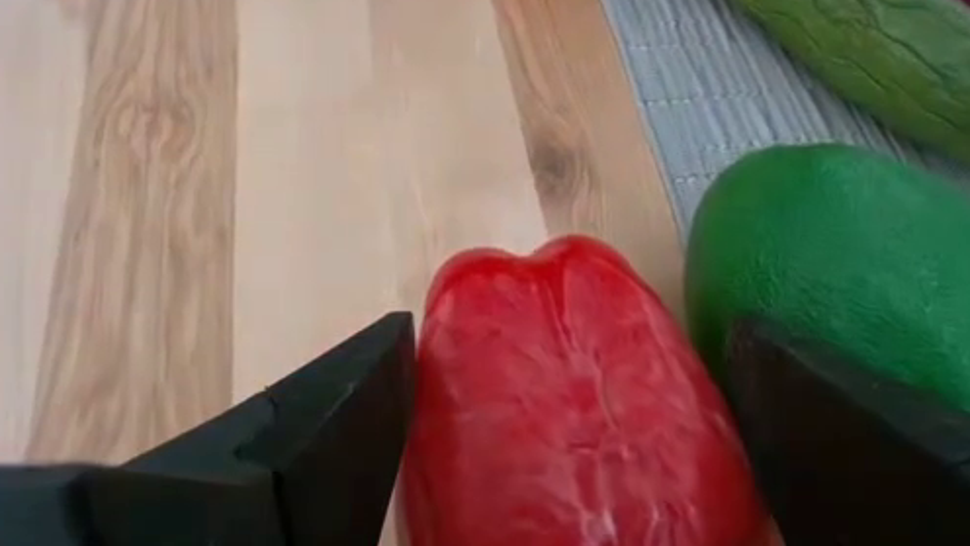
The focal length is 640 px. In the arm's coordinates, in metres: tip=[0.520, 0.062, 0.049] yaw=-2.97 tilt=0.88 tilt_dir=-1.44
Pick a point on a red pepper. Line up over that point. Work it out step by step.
Red pepper: at (575, 415)
Spot straight below the gripper: (570, 339)
Offset right in the picture ≈ 0.000 m
Offset up in the picture ≈ -0.014 m
Picture right, in the arm's axes = (cos(yaw), sin(yaw)) = (cos(-2.97), sin(-2.97)) = (-0.985, -0.171)
Picture up, in the arm's axes = (-sin(yaw), cos(yaw)) = (0.171, -0.985)
Move = offset right × picture right + offset up × picture up = 0.000 × (-0.985, -0.171) + (-0.014) × (0.171, -0.985) = (-0.002, 0.014) m
Target = tip + move = (0.520, 0.062) + (-0.002, 0.014) = (0.518, 0.076) m
Length of the move = √((-0.002)² + 0.014²) = 0.014 m
Lined up already (within 0.02 m)? 0.014 < 0.02, so yes
